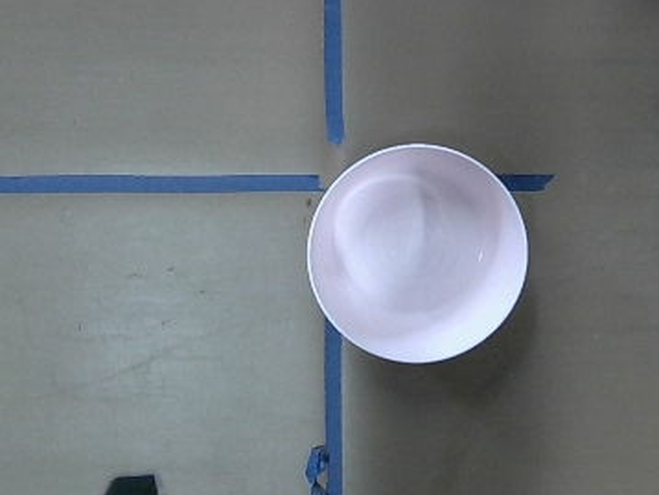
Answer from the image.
point 404,52 distance from lens: 19.1 inches.
point 578,59 camera distance: 19.1 inches.
point 613,429 camera depth: 20.5 inches.
